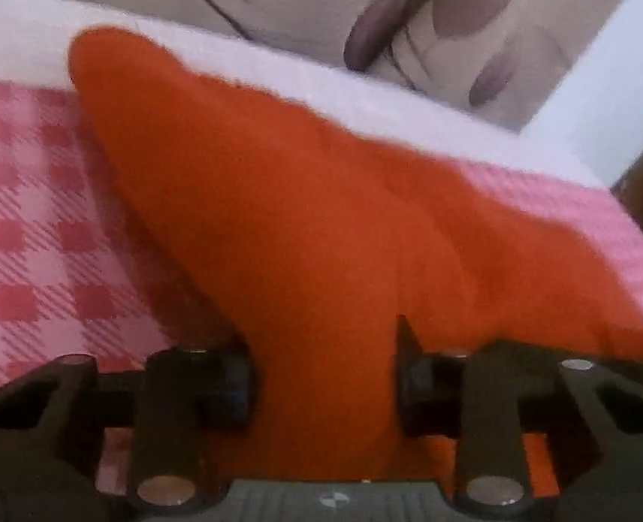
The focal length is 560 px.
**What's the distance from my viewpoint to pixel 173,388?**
about 92 mm

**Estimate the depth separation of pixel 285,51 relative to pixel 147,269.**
about 198 mm

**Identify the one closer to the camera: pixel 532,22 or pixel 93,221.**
pixel 93,221

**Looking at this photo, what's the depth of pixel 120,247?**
about 185 mm

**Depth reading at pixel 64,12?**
about 254 mm

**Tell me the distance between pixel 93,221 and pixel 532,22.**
about 427 mm

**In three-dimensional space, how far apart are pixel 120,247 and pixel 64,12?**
about 156 mm

